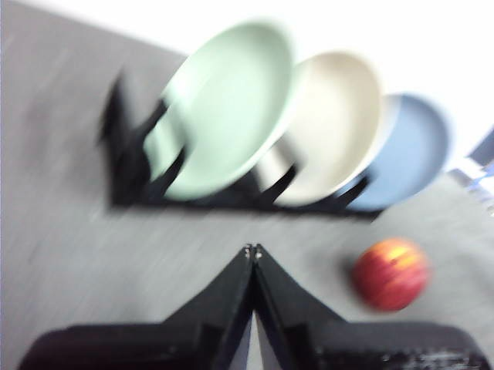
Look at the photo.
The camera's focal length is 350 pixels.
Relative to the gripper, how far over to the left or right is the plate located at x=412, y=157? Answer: Right 0.220 metres.
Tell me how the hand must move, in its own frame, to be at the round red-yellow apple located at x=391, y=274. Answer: Right 0.146 metres; down 0.148 metres; forward 0.212 metres.
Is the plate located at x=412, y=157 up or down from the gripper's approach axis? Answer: Down.
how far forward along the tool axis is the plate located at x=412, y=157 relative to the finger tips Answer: 0.365 metres.
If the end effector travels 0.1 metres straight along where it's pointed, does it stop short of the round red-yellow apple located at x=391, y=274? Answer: Yes.
